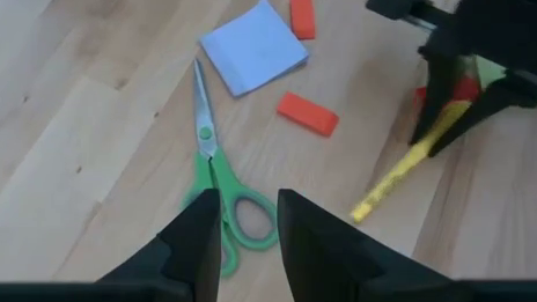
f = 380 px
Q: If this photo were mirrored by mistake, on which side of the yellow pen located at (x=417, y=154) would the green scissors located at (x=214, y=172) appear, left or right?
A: right
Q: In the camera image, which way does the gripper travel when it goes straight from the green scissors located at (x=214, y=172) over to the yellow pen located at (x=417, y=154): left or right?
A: right
